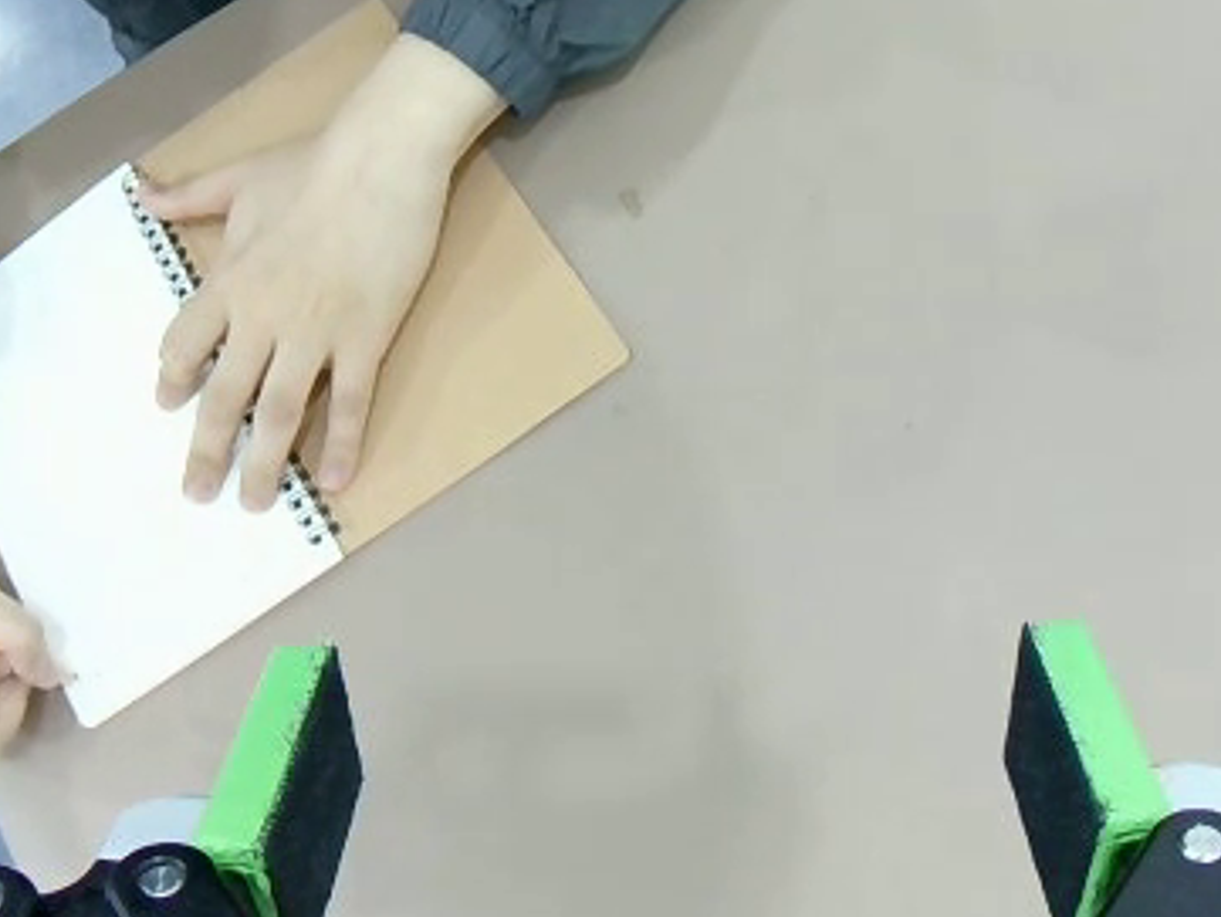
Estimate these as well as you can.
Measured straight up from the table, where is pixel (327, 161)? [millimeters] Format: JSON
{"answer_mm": 45}
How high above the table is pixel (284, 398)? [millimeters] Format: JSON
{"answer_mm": 31}
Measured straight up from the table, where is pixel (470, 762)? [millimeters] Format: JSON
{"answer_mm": 0}
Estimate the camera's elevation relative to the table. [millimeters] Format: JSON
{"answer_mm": 459}
